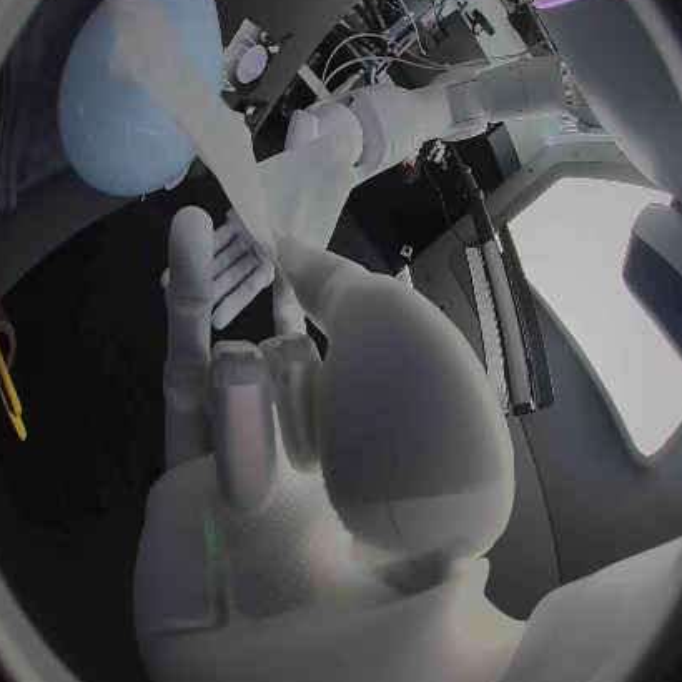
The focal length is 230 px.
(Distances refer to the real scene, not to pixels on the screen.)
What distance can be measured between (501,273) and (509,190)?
2.734 meters

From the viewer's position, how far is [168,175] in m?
0.155

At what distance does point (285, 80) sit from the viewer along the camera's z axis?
0.451 metres

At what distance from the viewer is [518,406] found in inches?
14.93

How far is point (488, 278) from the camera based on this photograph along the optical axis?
0.495m

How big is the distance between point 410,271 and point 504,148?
75.47 inches

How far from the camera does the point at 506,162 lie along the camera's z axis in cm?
209.3

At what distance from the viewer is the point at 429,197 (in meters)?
2.467

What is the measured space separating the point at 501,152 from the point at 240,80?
3.241m

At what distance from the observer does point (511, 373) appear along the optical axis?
40.5 cm

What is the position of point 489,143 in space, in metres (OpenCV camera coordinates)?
(1.911, -1.929, 1.995)

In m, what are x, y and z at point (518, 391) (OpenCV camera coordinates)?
(0.373, 0.092, 0.384)

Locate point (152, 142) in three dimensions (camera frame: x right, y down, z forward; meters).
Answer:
(-0.160, -0.133, 0.114)

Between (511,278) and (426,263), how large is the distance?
2335 millimetres

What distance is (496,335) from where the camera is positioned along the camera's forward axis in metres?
0.449

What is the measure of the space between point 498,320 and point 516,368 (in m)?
0.106

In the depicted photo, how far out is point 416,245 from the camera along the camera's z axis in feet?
9.063
